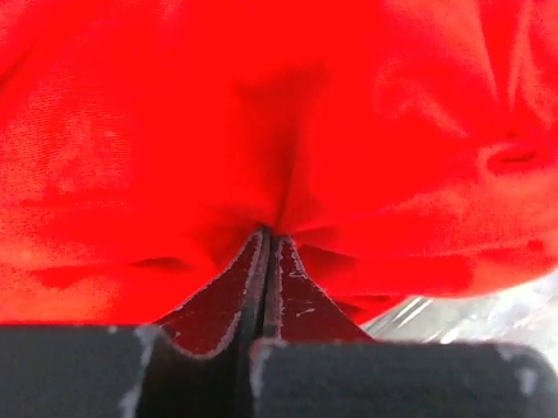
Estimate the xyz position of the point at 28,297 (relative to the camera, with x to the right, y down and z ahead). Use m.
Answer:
(-0.078, 0.027, 0.158)

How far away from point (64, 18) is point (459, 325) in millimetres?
208

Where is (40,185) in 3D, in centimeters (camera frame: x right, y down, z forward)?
(-5.8, -0.6, 12.2)

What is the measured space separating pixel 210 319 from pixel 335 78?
6.7 cm

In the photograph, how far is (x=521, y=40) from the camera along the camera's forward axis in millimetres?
137

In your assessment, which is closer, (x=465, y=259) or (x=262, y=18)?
(x=262, y=18)

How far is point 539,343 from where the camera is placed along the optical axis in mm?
248

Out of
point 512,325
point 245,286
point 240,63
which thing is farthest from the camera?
point 512,325

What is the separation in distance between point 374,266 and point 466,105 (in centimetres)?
5.6

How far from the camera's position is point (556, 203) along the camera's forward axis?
13.4 centimetres

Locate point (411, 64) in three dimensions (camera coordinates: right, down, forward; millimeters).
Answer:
(31, -34, 116)

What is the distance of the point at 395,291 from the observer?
15.6 centimetres

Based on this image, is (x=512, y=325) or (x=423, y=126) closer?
(x=423, y=126)

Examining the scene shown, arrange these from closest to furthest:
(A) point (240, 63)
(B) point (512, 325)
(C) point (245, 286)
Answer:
(C) point (245, 286)
(A) point (240, 63)
(B) point (512, 325)

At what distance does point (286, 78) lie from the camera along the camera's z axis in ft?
0.414

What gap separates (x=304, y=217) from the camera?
136 mm

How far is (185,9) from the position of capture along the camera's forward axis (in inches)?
4.56

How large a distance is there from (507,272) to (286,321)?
0.092m

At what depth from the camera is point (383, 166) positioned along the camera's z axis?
0.407 feet

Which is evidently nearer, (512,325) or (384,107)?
(384,107)

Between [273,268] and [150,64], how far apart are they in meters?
0.057

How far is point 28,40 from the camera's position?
107 mm

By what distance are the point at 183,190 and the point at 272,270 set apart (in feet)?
0.126
